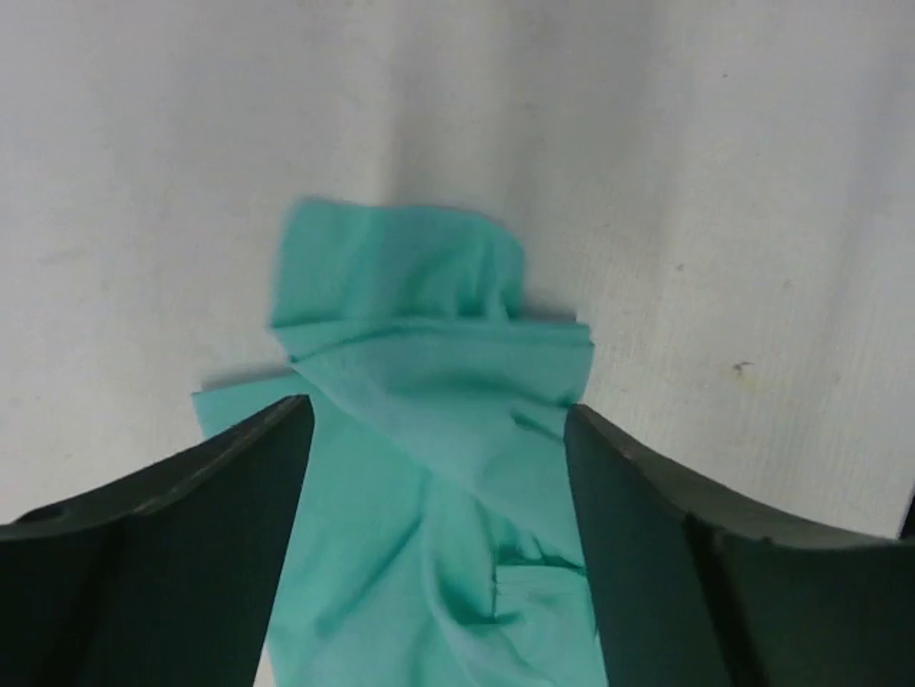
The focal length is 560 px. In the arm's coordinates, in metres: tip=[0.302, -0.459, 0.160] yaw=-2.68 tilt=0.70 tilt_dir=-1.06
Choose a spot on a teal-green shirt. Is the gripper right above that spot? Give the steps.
Teal-green shirt: pixel (415, 329)
Where the gripper would land: (458, 334)
Error right in the image ≈ -0.021 m
Error up in the image ≈ 0.002 m
Image right, in the arm's axes = (cos(yaw), sin(yaw)) = (cos(-2.68), sin(-2.68)) = (-0.895, -0.445)
Image up, in the arm's axes = (-sin(yaw), cos(yaw)) = (0.445, -0.895)
Move = error right · image right + error up · image up = -0.021 · (-0.895, -0.445) + 0.002 · (0.445, -0.895) = (0.020, 0.008) m
Target = tip + move = (0.302, -0.459) + (0.020, 0.008) = (0.322, -0.451) m
Distance to move = √(0.020² + 0.008²) = 0.022 m
Lined up (within 0.02 m)? 0.022 ≥ 0.02, so no
